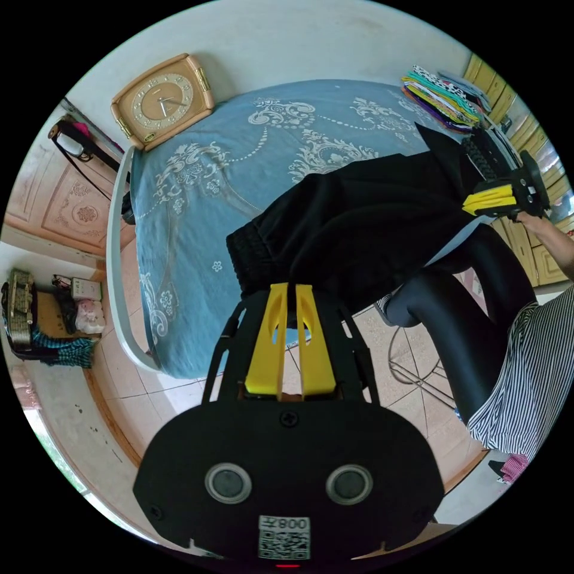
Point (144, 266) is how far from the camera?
Point (144, 266) sits about 18.3 in away.
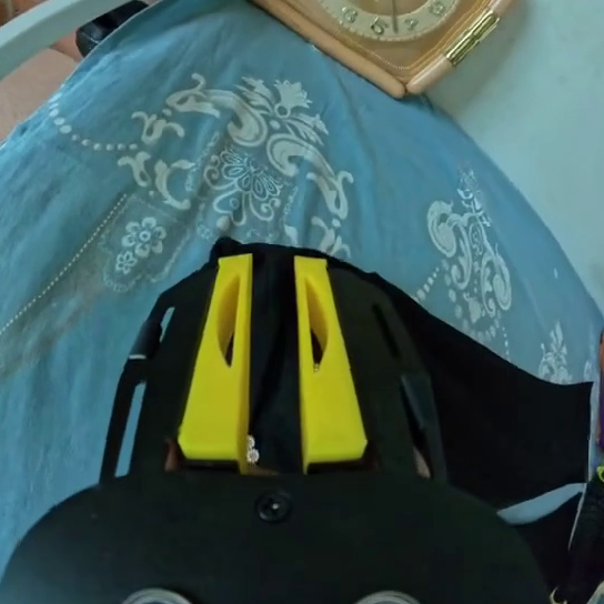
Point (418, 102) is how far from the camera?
Point (418, 102) sits about 26.6 in away.
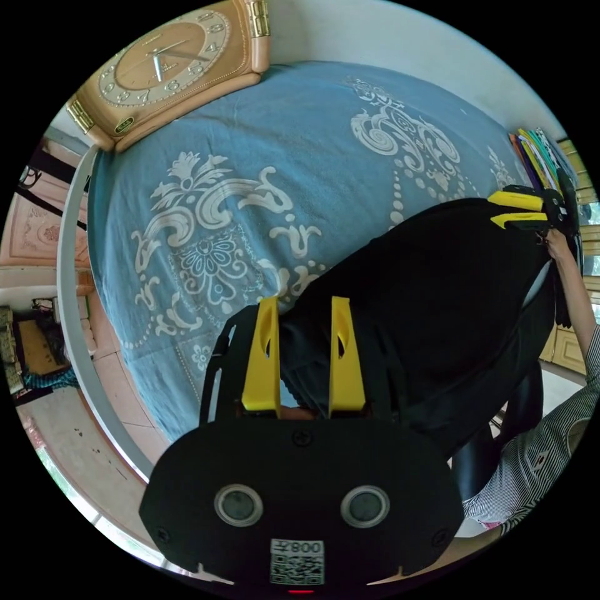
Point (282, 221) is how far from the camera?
Point (282, 221) sits about 10.0 in away.
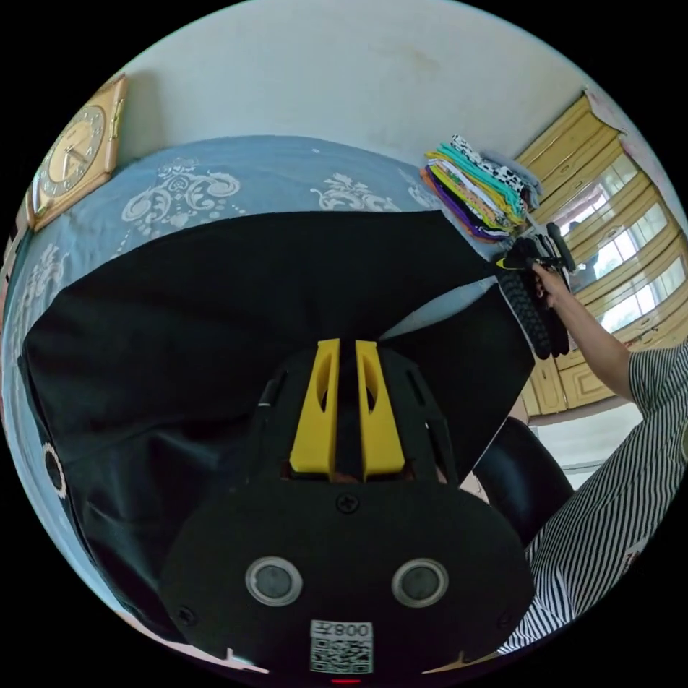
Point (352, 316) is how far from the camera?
Point (352, 316) sits about 14.1 in away.
